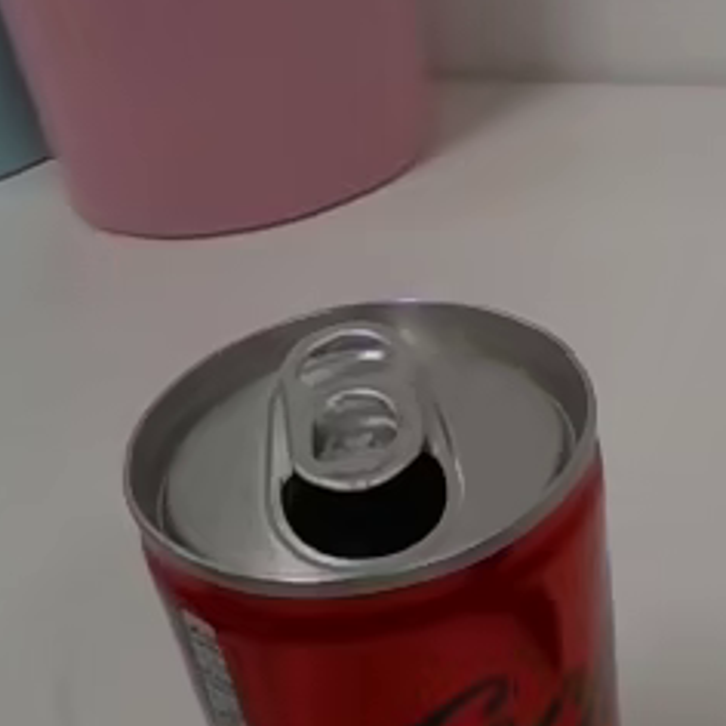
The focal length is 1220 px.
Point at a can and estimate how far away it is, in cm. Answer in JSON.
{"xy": [398, 684], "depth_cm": 12.1}
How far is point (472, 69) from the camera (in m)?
0.517
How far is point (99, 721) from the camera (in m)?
0.245
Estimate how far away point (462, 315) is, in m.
0.149
